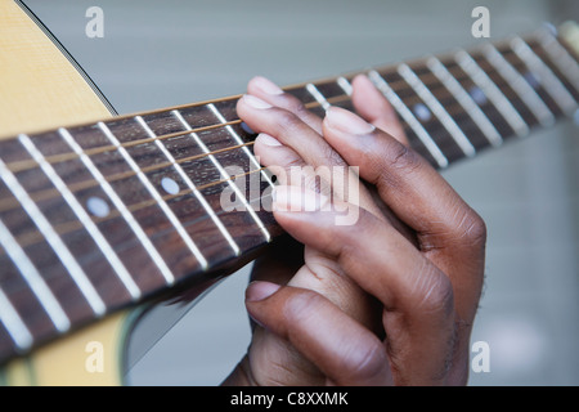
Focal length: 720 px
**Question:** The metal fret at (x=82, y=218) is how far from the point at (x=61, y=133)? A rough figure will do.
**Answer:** 3 cm

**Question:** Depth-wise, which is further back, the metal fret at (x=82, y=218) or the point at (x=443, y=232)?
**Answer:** The point at (x=443, y=232)

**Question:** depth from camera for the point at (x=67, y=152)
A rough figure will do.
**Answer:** 20 cm

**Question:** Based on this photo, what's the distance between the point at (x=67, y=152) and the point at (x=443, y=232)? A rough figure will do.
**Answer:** 12 cm

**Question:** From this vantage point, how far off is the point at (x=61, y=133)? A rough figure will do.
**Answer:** 20 cm

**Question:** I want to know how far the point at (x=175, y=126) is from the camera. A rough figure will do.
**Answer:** 23 cm

